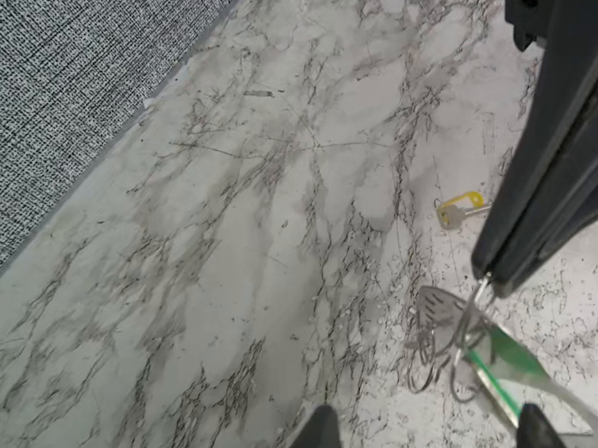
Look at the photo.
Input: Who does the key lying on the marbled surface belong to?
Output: I can't tell from the photo who owns the key.
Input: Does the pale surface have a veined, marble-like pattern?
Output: Yes, it does.
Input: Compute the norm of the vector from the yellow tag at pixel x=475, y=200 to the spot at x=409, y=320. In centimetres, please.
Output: 13.2cm
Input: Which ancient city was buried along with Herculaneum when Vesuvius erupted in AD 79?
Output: Pompeii was buried along with Herculaneum in that eruption.
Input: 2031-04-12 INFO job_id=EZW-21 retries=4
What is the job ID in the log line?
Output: EZW-21
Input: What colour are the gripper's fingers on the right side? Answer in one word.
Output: Black
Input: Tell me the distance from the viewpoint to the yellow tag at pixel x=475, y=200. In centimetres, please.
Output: 40.8cm
